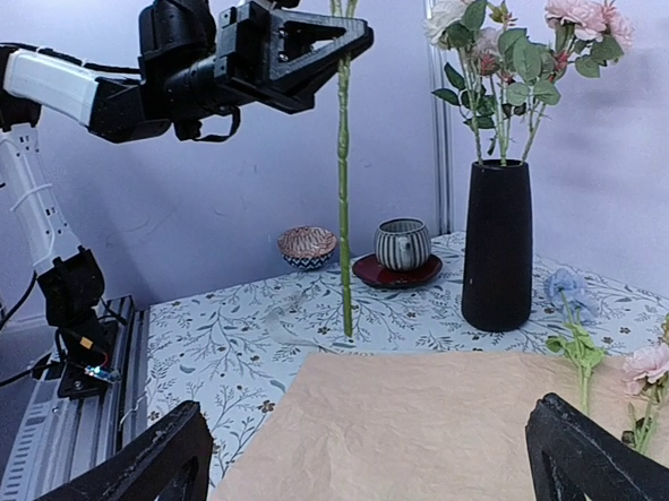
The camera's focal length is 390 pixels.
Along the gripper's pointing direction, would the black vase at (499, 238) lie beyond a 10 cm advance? Yes
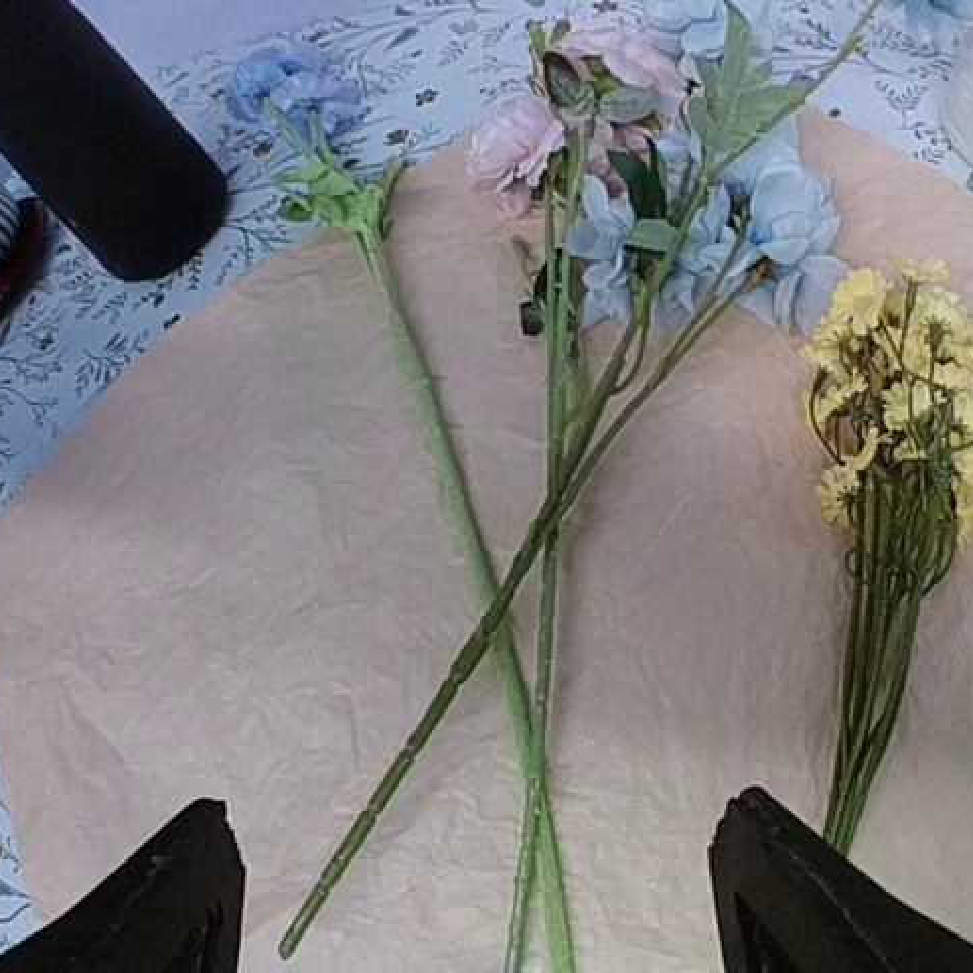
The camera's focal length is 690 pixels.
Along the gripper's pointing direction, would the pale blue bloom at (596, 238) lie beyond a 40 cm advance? No
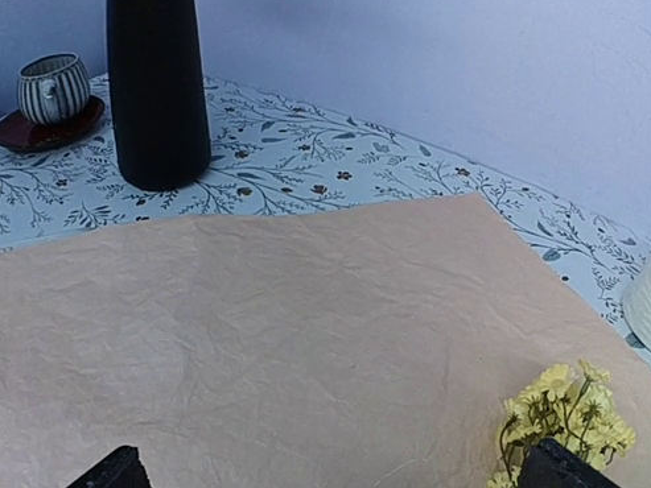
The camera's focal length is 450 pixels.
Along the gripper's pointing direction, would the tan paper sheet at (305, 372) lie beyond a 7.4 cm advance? Yes
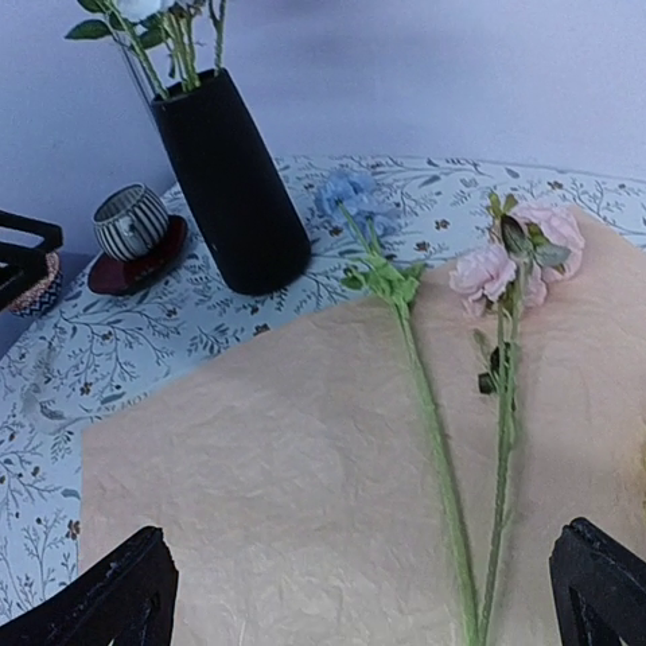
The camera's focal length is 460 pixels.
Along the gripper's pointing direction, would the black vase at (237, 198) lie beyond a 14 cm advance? Yes
